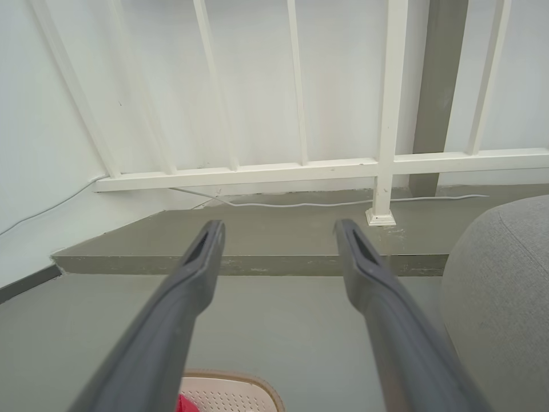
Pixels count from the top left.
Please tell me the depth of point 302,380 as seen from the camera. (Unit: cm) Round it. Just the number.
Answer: 52
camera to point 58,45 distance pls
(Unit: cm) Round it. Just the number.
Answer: 65
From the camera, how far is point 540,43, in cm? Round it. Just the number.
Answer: 67
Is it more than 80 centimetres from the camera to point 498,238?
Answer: no
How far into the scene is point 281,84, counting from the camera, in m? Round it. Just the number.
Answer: 0.86
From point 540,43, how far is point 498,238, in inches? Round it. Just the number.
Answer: 26
